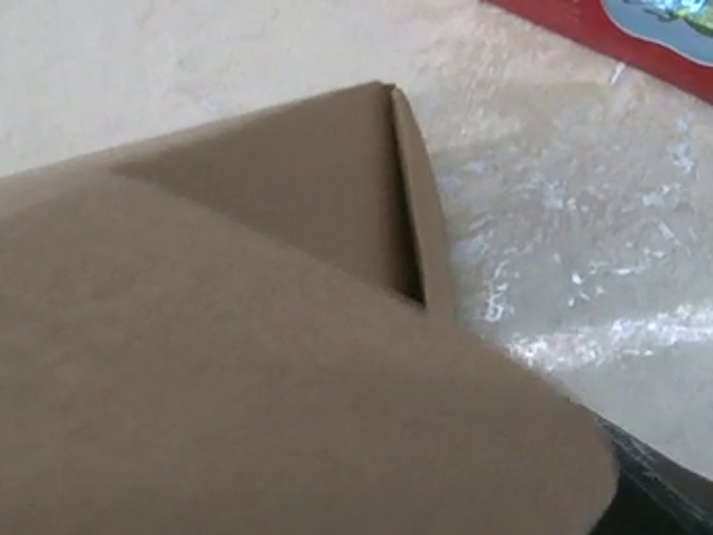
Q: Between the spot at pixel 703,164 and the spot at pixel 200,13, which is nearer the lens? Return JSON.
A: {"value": "spot at pixel 703,164"}
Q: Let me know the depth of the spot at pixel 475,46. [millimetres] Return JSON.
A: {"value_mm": 307}
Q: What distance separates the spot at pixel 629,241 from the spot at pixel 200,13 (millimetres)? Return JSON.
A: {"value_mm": 197}
